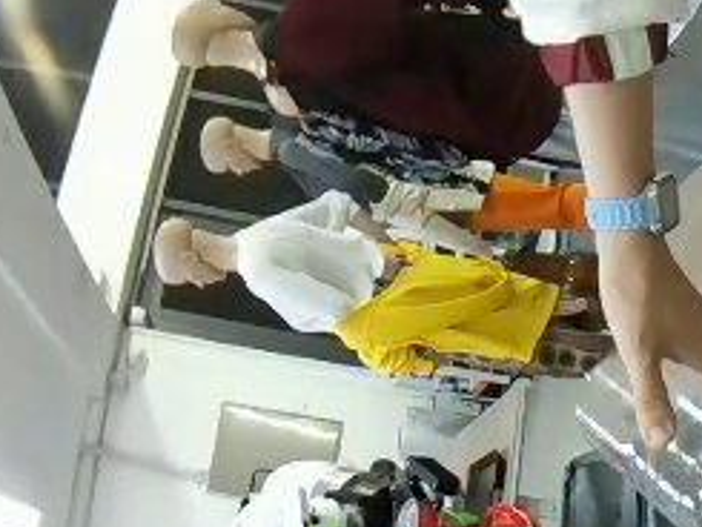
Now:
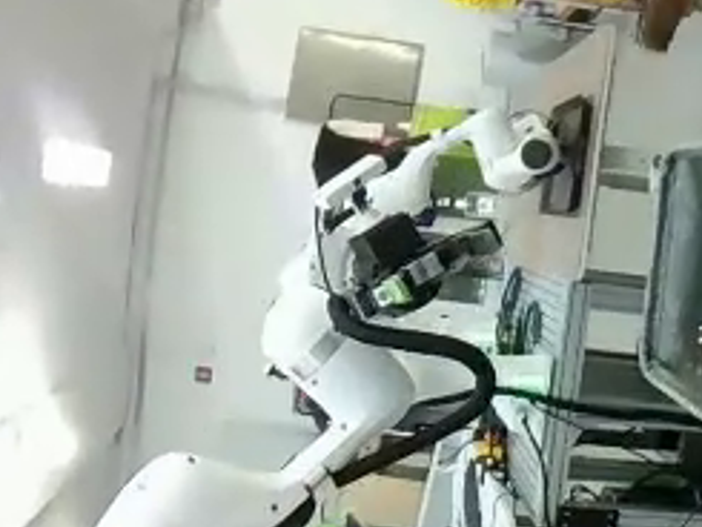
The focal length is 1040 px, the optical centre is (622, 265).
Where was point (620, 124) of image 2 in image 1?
[531, 476]
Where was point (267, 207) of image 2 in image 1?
out of view
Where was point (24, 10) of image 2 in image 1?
out of view
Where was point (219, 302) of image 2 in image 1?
out of view
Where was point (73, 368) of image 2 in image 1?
out of view
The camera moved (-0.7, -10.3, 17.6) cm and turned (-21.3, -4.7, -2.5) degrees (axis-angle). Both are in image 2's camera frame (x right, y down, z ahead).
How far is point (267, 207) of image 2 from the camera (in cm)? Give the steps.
Same point in image 1: out of view, so can't triangulate
Estimated depth: about 548.7 cm
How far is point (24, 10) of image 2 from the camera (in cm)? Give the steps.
Same point in image 1: out of view, so can't triangulate
Estimated depth: about 313.9 cm
